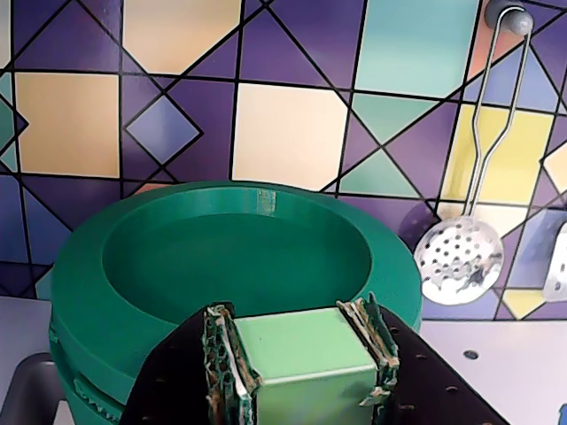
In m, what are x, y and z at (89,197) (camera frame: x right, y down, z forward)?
(-0.111, -0.006, 0.292)

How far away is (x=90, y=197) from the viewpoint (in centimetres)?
29.2

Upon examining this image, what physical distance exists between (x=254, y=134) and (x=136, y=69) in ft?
0.21

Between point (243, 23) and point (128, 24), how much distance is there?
52 mm

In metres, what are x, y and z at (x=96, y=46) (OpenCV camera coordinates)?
(-0.096, -0.075, 0.259)

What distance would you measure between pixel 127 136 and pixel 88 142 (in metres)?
0.02

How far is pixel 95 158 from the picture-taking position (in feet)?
0.93

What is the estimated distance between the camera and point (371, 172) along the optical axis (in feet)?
0.99

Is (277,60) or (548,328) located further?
(548,328)

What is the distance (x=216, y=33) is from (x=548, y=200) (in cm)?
20.7

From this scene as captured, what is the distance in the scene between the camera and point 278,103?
0.28 m

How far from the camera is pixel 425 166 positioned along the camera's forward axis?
0.999 feet

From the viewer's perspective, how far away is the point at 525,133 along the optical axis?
1.004 feet

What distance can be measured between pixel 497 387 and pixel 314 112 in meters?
0.19

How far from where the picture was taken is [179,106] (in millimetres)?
275

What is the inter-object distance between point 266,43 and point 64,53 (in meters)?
0.09

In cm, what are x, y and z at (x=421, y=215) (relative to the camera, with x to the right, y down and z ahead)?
(6.3, 0.3, 31.7)

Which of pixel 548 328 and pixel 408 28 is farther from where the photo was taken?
pixel 548 328

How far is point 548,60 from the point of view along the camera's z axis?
0.29 metres

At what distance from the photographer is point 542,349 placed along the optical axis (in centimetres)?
36.1
